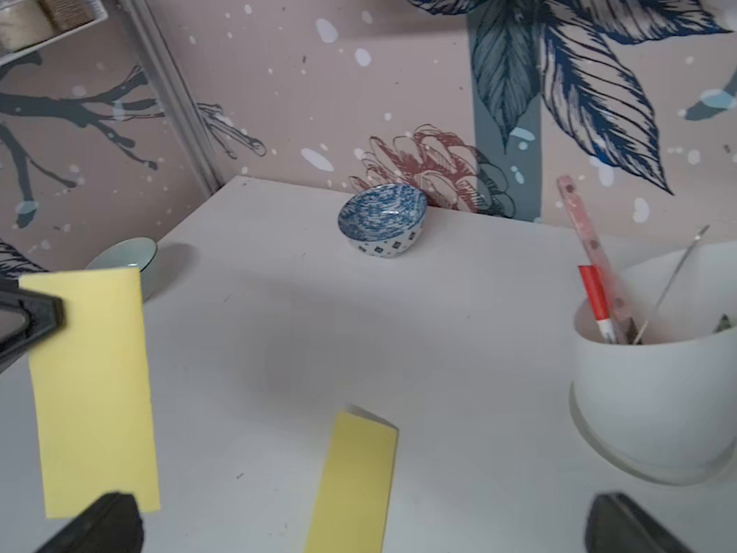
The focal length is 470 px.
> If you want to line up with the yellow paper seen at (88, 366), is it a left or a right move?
left
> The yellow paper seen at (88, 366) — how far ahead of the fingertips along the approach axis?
approx. 123 mm
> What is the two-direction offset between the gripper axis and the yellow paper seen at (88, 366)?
left: 138 mm, down: 68 mm
